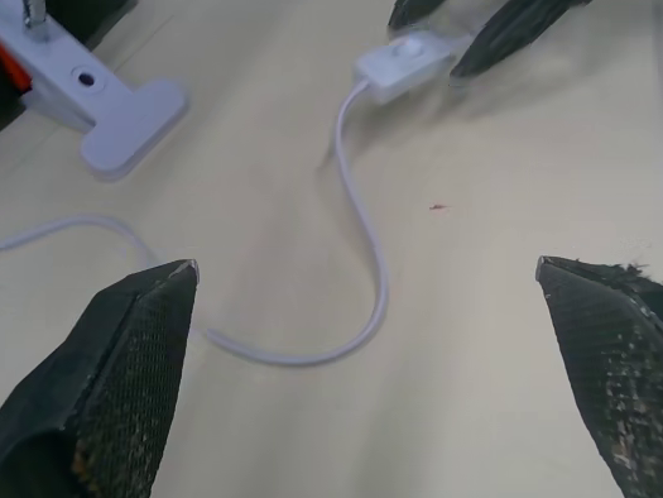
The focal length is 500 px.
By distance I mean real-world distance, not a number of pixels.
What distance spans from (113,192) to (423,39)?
189 mm

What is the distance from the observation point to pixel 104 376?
0.207 feet

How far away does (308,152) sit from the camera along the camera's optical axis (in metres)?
0.28

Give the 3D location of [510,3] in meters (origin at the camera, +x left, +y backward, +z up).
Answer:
(-0.092, -0.249, 0.126)

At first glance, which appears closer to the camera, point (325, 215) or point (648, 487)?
point (648, 487)

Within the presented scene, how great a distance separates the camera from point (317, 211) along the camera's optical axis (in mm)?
262

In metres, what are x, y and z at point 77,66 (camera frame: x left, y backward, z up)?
(0.142, -0.272, 0.102)

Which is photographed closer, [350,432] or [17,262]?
[350,432]

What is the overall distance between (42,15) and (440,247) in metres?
0.23

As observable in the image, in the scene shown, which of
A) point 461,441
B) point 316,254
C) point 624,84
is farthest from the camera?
point 624,84

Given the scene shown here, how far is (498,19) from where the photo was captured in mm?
247

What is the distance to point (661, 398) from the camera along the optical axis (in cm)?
6.7

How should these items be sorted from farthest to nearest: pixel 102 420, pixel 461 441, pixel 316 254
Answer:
pixel 316 254, pixel 461 441, pixel 102 420

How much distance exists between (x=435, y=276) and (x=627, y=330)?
0.551 ft

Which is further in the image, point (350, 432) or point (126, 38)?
point (126, 38)

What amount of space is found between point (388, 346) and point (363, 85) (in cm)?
13.2

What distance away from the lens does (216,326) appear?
0.757ft

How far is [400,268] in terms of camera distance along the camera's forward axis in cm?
24.4

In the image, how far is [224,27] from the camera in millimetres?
348

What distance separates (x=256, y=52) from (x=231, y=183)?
113mm

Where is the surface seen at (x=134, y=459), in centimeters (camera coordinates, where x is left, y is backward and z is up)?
(2.8, -7.0, -3.0)

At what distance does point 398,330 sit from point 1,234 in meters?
0.21

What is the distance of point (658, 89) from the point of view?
0.989ft
